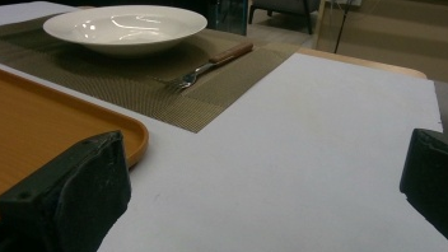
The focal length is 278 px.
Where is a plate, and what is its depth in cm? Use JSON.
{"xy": [125, 26], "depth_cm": 44.5}
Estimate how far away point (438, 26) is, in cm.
120.3
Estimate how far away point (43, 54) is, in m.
0.369
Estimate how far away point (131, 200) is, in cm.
17.3
